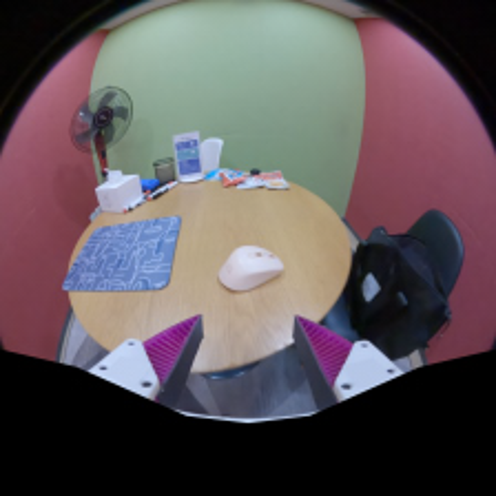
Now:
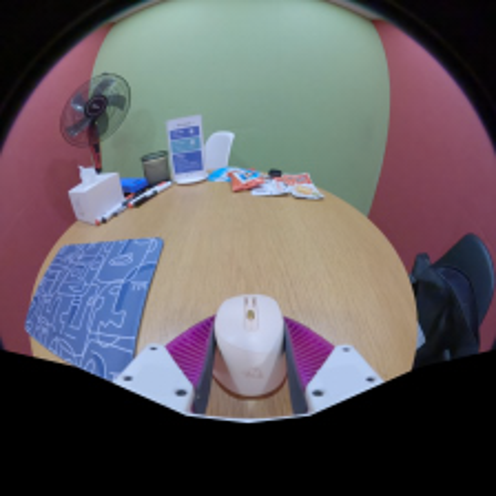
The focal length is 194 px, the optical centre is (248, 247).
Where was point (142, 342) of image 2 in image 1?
[175, 266]
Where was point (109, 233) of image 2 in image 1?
[138, 216]
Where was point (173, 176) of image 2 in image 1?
[178, 176]
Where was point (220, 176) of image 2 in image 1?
[214, 176]
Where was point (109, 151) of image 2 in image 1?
[111, 157]
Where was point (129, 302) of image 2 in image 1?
[164, 248]
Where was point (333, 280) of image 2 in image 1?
[286, 233]
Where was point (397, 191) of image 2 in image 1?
[372, 181]
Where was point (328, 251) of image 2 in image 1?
[286, 218]
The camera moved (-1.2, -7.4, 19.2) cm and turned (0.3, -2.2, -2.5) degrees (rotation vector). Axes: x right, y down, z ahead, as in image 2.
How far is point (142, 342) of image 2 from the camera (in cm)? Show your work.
Same point in image 1: (175, 266)
Lens distortion: too large to triangulate
Estimated depth ≈ 17.5 cm
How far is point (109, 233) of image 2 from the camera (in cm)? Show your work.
Same point in image 1: (138, 216)
Lens distortion: too large to triangulate
Estimated depth ≈ 33.7 cm
